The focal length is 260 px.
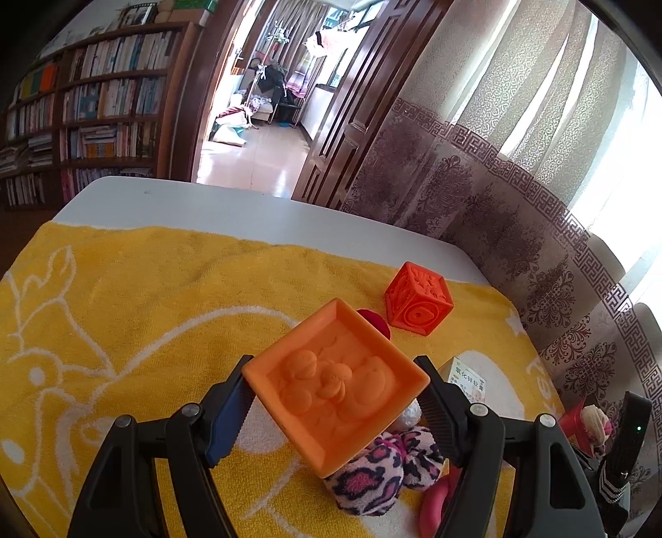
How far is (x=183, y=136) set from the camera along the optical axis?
41.43 inches

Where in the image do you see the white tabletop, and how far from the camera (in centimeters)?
(206, 211), 28.9 centimeters

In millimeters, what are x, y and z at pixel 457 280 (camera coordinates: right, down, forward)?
(221, -21, 422)

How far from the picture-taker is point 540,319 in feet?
1.39

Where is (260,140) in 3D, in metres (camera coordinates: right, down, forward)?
(-0.957, -1.927, 2.735)

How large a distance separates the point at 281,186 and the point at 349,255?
1.92 m

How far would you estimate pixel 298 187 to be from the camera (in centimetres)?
157.0

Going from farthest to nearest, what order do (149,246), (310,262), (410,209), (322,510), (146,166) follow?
(146,166), (410,209), (310,262), (149,246), (322,510)

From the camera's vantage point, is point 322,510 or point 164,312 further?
point 164,312

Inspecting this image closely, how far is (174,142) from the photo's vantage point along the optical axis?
1052mm

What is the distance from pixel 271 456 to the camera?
133 mm

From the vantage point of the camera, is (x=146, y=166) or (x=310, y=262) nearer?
(x=310, y=262)

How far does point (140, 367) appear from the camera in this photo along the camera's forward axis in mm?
132

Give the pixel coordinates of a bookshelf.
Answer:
[83,120]

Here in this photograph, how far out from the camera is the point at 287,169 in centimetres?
230.1

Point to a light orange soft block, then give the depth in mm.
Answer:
(335, 385), 83 mm

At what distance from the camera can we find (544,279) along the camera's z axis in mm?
394

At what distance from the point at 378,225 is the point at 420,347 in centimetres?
26.5

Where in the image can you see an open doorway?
[257,108]

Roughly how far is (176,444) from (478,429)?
90mm

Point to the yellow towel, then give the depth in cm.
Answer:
[145, 298], 16.9 cm

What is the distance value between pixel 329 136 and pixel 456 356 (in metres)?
1.32
